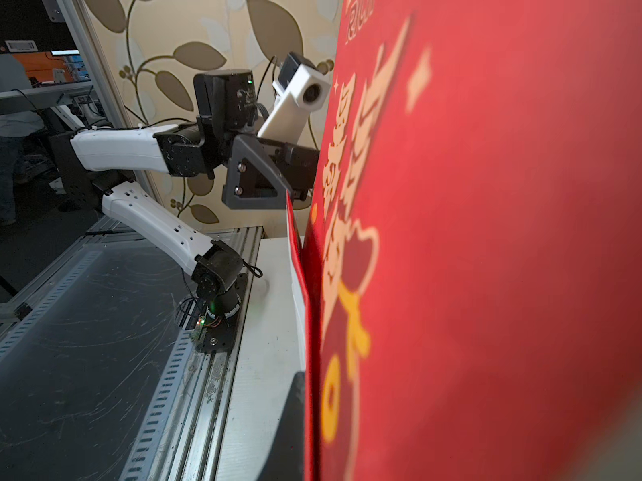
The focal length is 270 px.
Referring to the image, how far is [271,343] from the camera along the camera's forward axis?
0.53 meters

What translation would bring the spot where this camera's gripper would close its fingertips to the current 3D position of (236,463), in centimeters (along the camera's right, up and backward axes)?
(-11.8, -24.4, -28.4)

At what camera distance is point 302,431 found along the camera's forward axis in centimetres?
7.4

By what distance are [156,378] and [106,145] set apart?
37.5 centimetres

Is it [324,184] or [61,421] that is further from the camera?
[61,421]

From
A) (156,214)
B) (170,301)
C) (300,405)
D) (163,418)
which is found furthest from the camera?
(170,301)

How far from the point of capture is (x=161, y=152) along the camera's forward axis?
0.35 meters

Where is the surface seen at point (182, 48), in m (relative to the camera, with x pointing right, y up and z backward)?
(-0.319, 0.413, -0.603)

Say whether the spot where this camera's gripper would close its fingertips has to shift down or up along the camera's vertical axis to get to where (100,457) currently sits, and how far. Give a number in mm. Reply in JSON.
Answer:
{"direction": "down", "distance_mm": 248}

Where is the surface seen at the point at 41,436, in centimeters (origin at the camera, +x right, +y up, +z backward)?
(-43.9, -28.6, -41.4)

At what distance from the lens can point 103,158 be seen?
0.39 meters

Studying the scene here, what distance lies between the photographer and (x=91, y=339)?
552mm

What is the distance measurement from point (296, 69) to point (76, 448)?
58.3 centimetres

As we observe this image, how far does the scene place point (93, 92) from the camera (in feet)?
2.51

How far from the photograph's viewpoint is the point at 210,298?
20.51 inches

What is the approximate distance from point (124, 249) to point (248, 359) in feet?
1.88

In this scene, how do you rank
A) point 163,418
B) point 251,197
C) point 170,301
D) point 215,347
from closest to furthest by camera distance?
point 251,197, point 163,418, point 215,347, point 170,301

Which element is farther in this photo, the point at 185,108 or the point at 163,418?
the point at 185,108

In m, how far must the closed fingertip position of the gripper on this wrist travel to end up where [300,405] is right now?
0.02

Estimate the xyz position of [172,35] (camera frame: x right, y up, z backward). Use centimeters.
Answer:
(-33.7, 43.2, -59.0)

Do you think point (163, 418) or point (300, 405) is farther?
point (163, 418)

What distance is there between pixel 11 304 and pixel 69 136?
0.50 m

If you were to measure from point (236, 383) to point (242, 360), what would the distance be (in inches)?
1.62

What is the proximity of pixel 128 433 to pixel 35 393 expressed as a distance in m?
0.22

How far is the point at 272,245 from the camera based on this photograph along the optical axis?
2.556ft

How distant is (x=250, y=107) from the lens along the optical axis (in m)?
0.34
